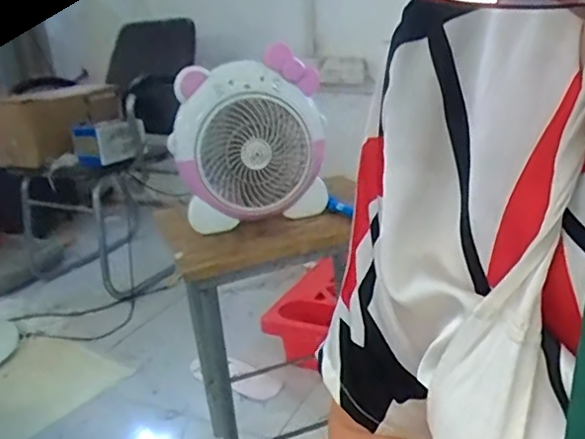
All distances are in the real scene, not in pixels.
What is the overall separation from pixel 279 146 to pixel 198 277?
10.21 inches

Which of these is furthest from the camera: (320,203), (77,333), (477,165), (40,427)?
(77,333)

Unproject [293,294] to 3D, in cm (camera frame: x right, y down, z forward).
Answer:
(0.4, 19.1, 151.4)

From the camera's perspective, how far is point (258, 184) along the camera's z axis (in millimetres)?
973

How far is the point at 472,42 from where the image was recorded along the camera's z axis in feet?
0.81

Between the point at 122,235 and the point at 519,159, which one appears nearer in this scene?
the point at 519,159

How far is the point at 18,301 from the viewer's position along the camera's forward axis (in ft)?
6.62

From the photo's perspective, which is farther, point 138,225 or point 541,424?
point 138,225

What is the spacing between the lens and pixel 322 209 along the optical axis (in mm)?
1046

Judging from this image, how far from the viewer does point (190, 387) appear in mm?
1469

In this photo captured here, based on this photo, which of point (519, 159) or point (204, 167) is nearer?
point (519, 159)

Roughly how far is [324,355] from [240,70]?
0.72 meters

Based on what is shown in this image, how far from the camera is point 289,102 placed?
97.4cm

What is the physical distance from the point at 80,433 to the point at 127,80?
1115 millimetres

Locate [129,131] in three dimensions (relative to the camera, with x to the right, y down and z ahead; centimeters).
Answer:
(-49.8, -26.8, 181.1)

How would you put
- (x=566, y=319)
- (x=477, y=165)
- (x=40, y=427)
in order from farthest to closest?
(x=40, y=427), (x=477, y=165), (x=566, y=319)

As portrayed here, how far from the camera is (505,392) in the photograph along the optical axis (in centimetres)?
21.7

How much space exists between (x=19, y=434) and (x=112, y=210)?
1.38 meters

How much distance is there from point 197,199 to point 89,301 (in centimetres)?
114.0

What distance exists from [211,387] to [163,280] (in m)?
0.85

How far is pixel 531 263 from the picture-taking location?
208 millimetres

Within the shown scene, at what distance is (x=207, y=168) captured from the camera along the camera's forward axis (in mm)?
963

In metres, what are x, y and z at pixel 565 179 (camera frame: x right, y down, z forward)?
(0.092, -0.014, 0.200)
